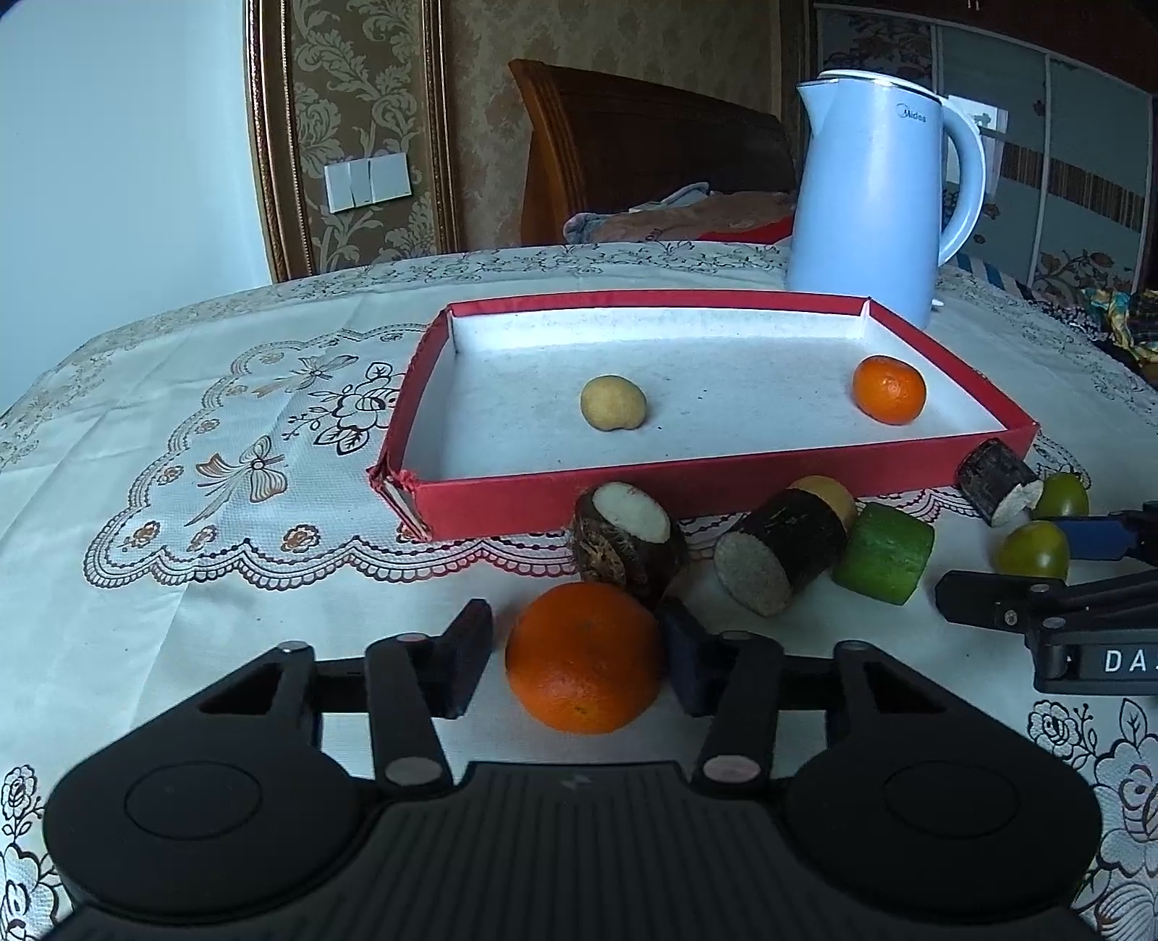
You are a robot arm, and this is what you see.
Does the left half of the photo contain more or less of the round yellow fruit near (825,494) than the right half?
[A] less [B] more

[A] less

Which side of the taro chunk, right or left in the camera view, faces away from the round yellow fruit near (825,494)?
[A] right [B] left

[B] left

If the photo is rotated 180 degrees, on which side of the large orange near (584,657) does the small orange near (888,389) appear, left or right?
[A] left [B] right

[A] left

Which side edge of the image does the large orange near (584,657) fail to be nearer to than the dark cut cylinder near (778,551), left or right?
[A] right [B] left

[A] right

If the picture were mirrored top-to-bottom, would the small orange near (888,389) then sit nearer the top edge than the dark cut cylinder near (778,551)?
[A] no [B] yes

[A] no

